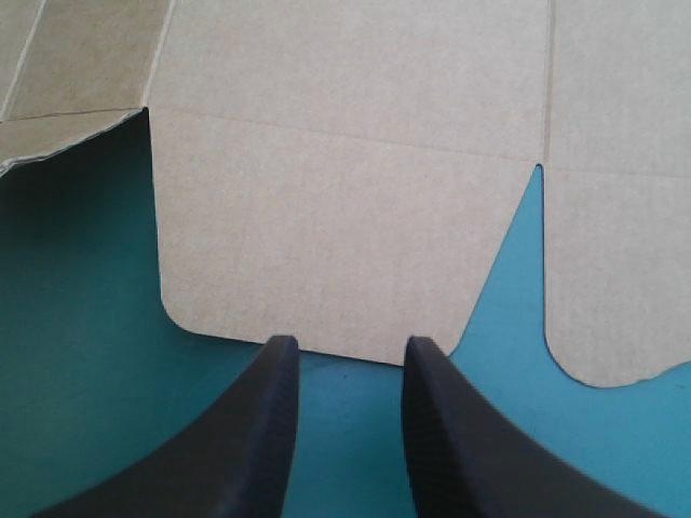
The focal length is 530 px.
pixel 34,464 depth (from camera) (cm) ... 22.5
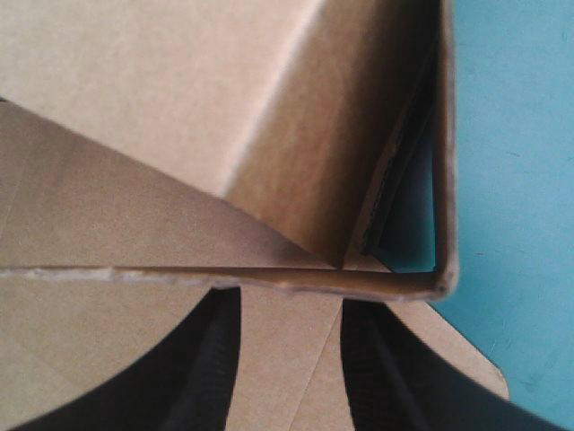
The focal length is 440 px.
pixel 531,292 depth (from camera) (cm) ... 22.8
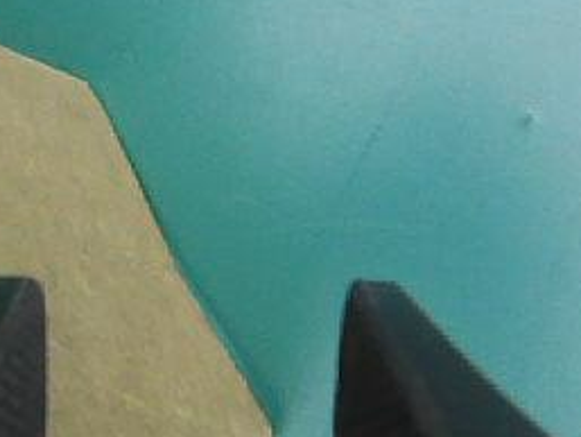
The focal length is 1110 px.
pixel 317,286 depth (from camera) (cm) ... 28.9
